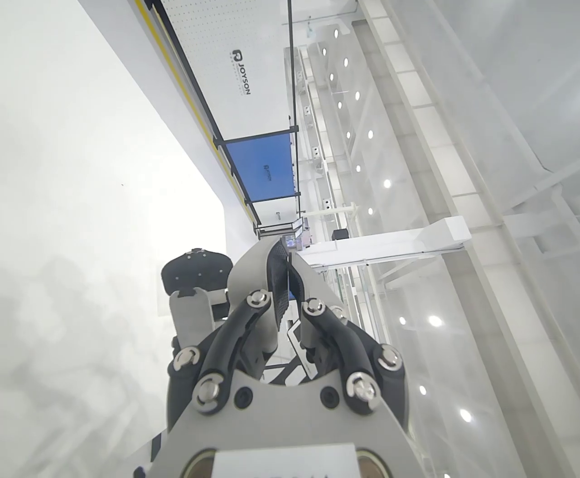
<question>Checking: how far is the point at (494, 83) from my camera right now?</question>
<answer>The distance between the lens and the point at (494, 83) is 2.06m.</answer>
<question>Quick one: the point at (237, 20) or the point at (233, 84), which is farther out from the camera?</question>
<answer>Between the point at (237, 20) and the point at (233, 84), the one that lies farther from the camera is the point at (233, 84).</answer>
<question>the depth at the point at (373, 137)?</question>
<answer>The distance from the camera to the point at (373, 137) is 4.38m.</answer>
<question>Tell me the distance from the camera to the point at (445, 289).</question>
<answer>In camera coordinates, the point at (445, 289) has a depth of 3.06m.</answer>
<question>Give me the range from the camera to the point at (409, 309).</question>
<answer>The camera's distance to the point at (409, 309) comes out to 3.99m.</answer>
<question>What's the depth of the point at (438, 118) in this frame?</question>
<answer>From where the picture was taken, the point at (438, 118) is about 2.99m away.</answer>
